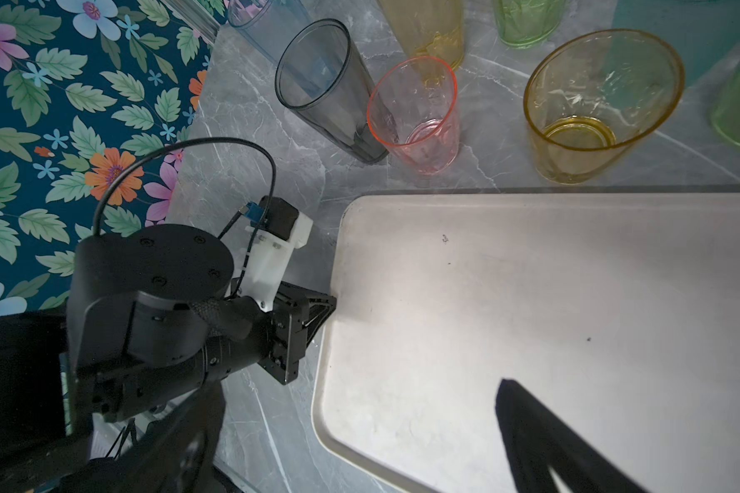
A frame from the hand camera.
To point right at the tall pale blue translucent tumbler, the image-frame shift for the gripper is up.
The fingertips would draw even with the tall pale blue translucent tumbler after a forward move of 0.325 meters.
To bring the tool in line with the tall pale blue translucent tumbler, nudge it left.
